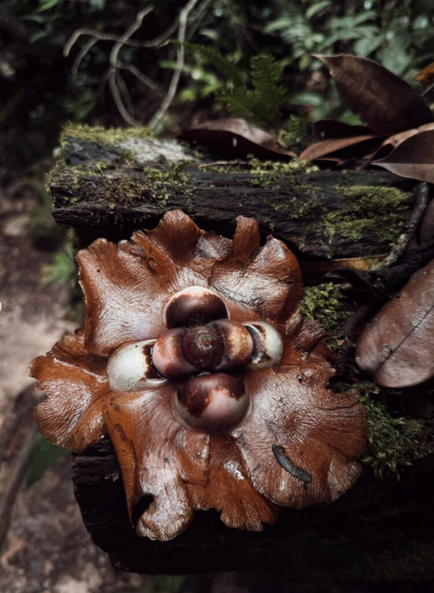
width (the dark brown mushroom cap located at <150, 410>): 131 millimetres
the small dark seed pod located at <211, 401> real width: 28 millimetres
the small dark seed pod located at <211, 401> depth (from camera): 198 millimetres
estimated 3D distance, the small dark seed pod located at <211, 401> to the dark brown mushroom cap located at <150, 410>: 25 millimetres
